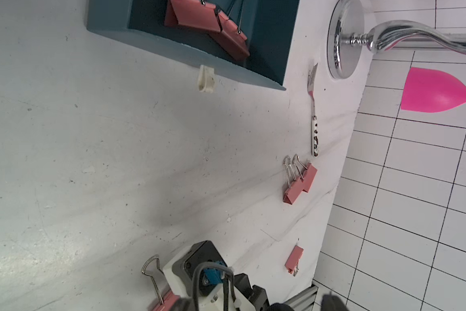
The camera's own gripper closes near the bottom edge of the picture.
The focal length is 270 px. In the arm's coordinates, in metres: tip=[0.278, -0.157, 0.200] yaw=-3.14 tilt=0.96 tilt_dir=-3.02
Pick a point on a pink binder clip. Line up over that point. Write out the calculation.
Pink binder clip: at (190, 13)
Going straight down, the gripper lands at: (40, 173)
Offset right in the image ~ 0.132 m
Offset up in the image ~ 0.104 m
Image right, in the arm's axes = (cos(yaw), sin(yaw)) = (cos(-3.14), sin(-3.14)) = (-1.000, -0.002)
Image up, in the arm's axes = (-sin(yaw), cos(yaw)) = (0.002, -1.000)
Move = offset right * image right + offset up * image up = 0.132 * (-1.000, -0.002) + 0.104 * (0.002, -1.000) = (-0.132, -0.104) m
Target = tip + move = (0.278, -0.157) + (-0.132, -0.104) = (0.146, -0.261) m
Distance to move = sqrt((-0.132)**2 + (-0.104)**2) = 0.168 m
Lined up to begin with (within 0.02 m)? 0.168 >= 0.02, so no
